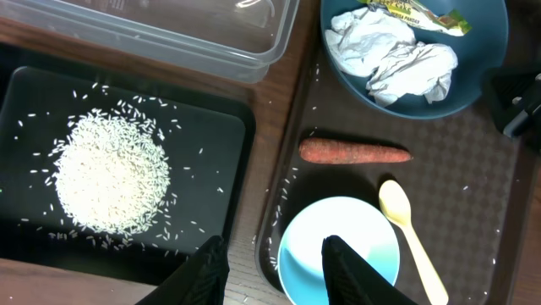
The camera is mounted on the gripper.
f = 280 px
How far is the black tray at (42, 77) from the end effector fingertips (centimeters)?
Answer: Approx. 32.6 centimeters
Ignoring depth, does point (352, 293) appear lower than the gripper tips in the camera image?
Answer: Yes
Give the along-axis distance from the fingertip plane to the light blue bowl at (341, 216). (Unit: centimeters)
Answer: Approx. 16.1 centimeters
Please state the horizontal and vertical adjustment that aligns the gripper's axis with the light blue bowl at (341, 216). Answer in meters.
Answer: 0.073 meters to the right; 0.116 meters down
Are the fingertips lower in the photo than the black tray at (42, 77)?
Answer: Yes
